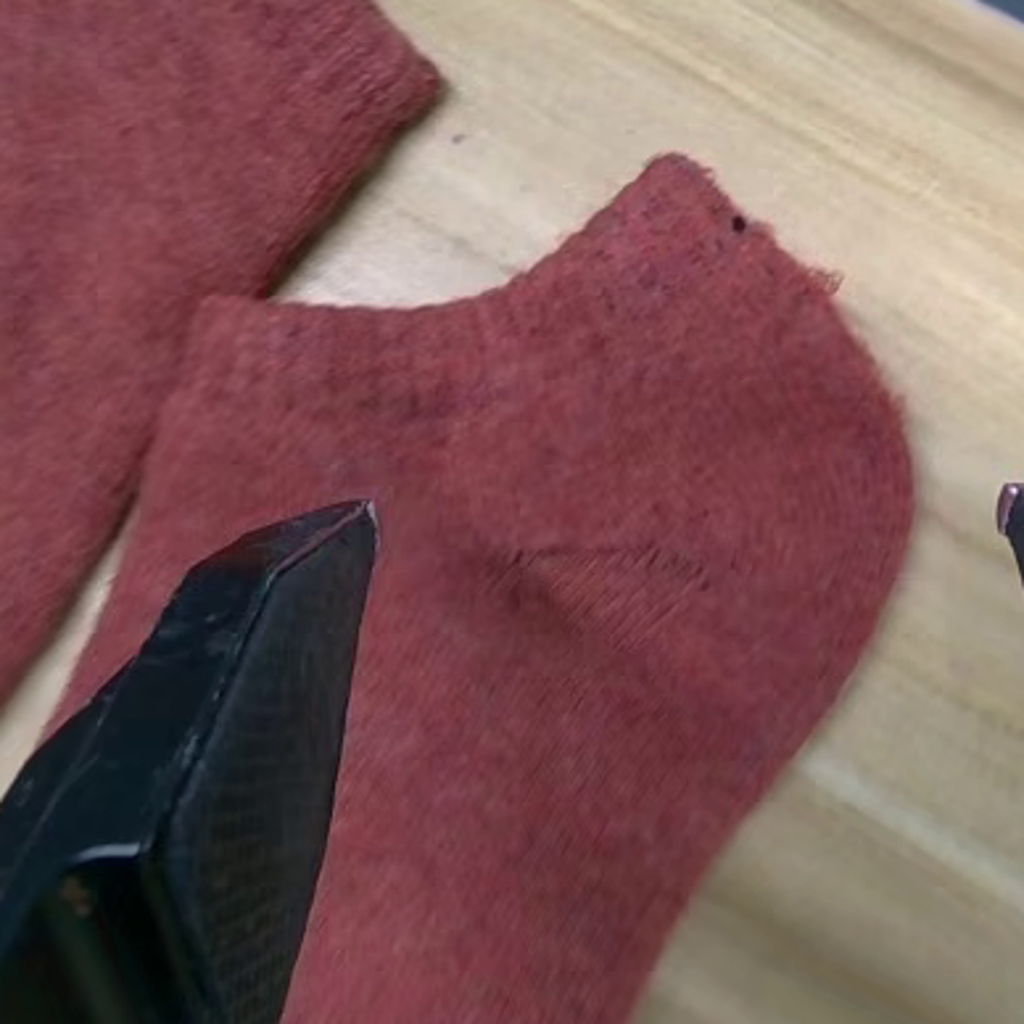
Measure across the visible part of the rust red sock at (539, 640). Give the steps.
True span ≈ 9.2 cm
Endpoints: (167, 406), (768, 785)
Span in pixels = √((768 - 167)² + (785 - 406)²) = 711 px
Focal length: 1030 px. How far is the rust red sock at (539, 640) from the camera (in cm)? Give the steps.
Distance = focal length · true span / span in pixels = 1030 · 9.2 / 711 = 13.3 cm
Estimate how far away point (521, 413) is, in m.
0.13
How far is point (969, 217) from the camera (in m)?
0.14
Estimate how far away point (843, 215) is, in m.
0.14
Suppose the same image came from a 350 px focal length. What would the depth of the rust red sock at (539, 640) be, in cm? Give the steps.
Distance = focal length · true span / span in pixels = 350 · 9.2 / 711 = 4.5 cm
